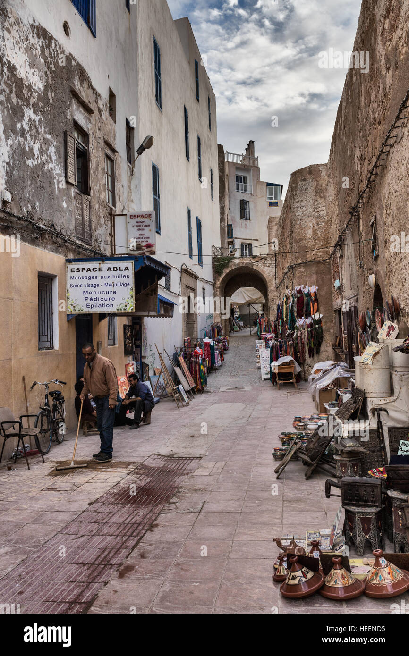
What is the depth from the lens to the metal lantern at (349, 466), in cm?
482.8
